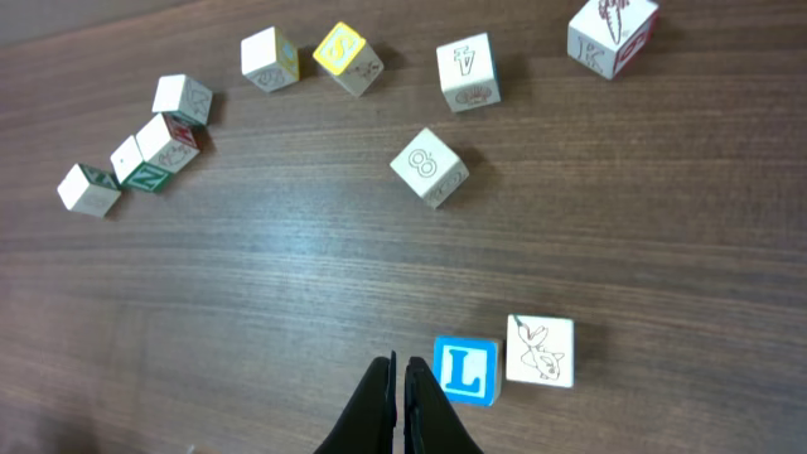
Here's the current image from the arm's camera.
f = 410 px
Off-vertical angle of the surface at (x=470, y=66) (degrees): 86°
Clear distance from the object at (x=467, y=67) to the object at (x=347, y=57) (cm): 4.9 centimetres
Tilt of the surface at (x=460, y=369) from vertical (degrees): 88°
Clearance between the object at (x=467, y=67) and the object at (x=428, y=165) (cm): 2.3 centimetres
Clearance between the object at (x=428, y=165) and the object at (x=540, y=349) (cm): 7.6 centimetres
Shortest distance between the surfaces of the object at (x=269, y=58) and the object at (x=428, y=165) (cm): 12.3 centimetres
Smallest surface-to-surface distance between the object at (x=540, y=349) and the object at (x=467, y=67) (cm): 12.5 centimetres
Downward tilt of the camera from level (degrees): 67°
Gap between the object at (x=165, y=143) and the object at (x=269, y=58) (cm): 7.1 centimetres
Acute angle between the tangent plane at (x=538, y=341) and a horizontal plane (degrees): 1°
